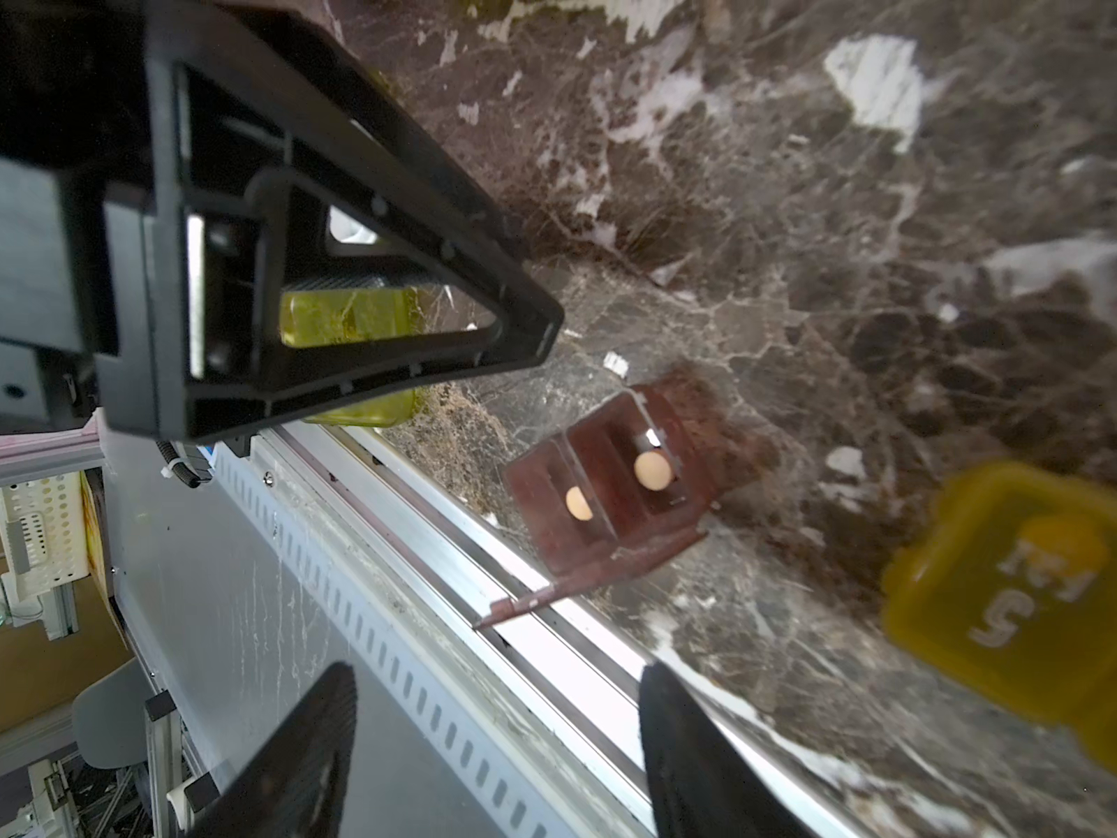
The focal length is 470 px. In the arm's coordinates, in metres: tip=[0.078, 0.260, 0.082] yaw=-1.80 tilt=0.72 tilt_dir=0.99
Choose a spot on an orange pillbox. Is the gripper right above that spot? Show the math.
Orange pillbox: at (1023, 588)
Where the gripper would land: (645, 542)
Error right in the image ≈ 0.076 m
Error up in the image ≈ 0.025 m, after correcting for the viewing angle (in raw pixels, the point is below the landing spot)
Image right, in the arm's axes = (cos(yaw), sin(yaw)) = (cos(-1.80), sin(-1.80)) = (-0.227, -0.974)
Image up, in the arm's axes = (-sin(yaw), cos(yaw)) = (0.974, -0.227)
Move = error right × image right + error up × image up = 0.076 × (-0.227, -0.974) + 0.025 × (0.974, -0.227) = (0.007, -0.080) m
Goal = tip + move = (0.078, 0.260) + (0.007, -0.080) = (0.085, 0.180) m
Distance to move = √(0.007² + (-0.080)²) = 0.080 m
Lined up (within 0.02 m)? 0.080 ≥ 0.02, so no
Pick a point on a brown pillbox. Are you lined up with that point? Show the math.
Brown pillbox: at (617, 478)
Where the gripper would land: (645, 542)
Error right in the image ≈ -0.004 m
Error up in the image ≈ 0.025 m
Image right, in the arm's axes = (cos(yaw), sin(yaw)) = (cos(-1.80), sin(-1.80)) = (-0.227, -0.974)
Image up, in the arm's axes = (-sin(yaw), cos(yaw)) = (0.974, -0.227)
Move = error right × image right + error up × image up = -0.004 × (-0.227, -0.974) + 0.025 × (0.974, -0.227) = (0.025, -0.002) m
Goal = tip + move = (0.078, 0.260) + (0.025, -0.002) = (0.103, 0.258) m
Distance to move = √(0.025² + (-0.002)²) = 0.025 m
Lined up (within 0.02 m)? 0.025 ≥ 0.02, so no
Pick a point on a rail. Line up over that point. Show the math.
Rail: at (480, 552)
Where the gripper would land: (645, 542)
Error right in the image ≈ -0.072 m
Error up in the image ≈ -0.029 m
Image right, in the arm's axes = (cos(yaw), sin(yaw)) = (cos(-1.80), sin(-1.80)) = (-0.227, -0.974)
Image up, in the arm's axes = (-sin(yaw), cos(yaw)) = (0.974, -0.227)
Move = error right × image right + error up × image up = -0.072 × (-0.227, -0.974) + (-0.029) × (0.974, -0.227) = (-0.012, 0.077) m
Goal = tip + move = (0.078, 0.260) + (-0.012, 0.077) = (0.066, 0.337) m
Distance to move = √((-0.012)² + 0.077²) = 0.078 m
Lined up already (within 0.02 m)? 0.078 ≥ 0.02, so no
